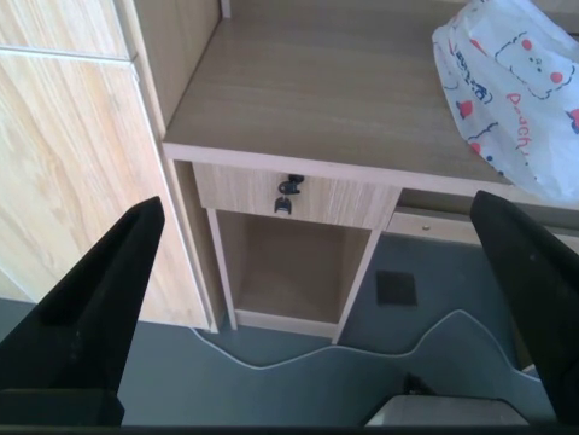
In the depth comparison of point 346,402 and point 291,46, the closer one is point 291,46.
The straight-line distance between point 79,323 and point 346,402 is 109.1 centimetres.
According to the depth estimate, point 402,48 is 71.2 centimetres from the camera.
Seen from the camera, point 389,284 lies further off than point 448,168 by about 73.2 centimetres.
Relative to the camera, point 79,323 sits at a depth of 8.1 centimetres.
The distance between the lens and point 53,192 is 61.4 centimetres.
